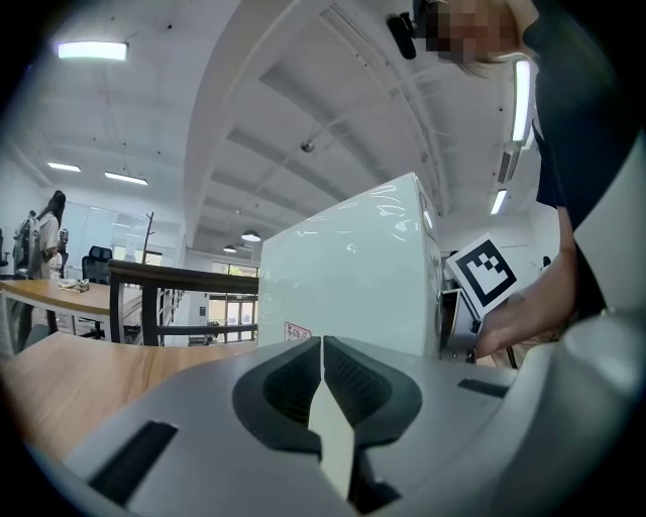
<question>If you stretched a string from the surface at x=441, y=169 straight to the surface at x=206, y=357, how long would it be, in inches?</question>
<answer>Around 168.1 inches.</answer>
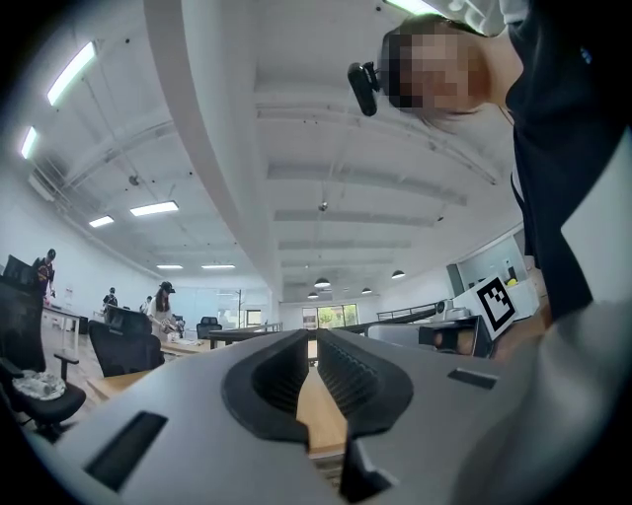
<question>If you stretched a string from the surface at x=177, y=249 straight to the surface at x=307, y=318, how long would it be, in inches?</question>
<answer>Around 249.3 inches.</answer>
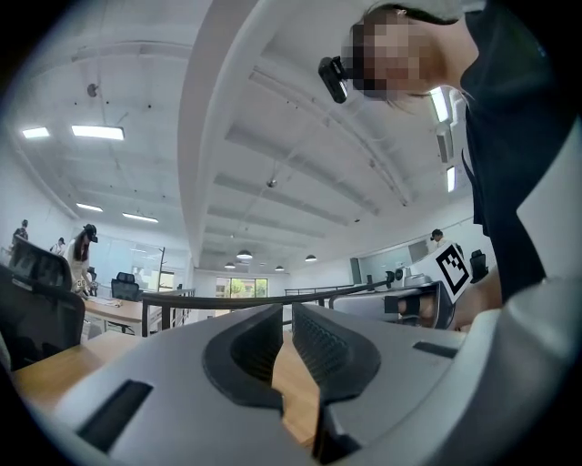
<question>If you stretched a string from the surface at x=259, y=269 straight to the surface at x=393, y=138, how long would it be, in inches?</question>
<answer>Around 295.9 inches.</answer>
